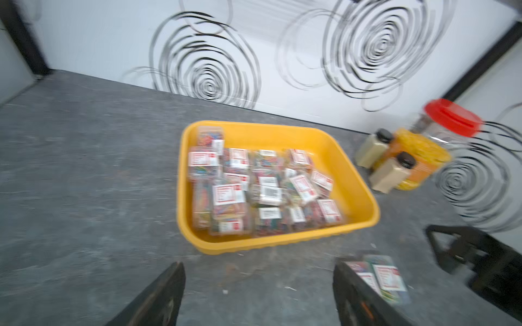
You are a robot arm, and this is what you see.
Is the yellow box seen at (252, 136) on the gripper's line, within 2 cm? No
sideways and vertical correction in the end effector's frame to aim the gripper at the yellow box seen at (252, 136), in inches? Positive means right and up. [-0.6, -1.9]
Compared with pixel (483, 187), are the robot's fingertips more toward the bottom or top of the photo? Bottom
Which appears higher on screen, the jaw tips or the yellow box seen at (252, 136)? The yellow box seen at (252, 136)
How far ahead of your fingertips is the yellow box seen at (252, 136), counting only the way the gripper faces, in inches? 13.6
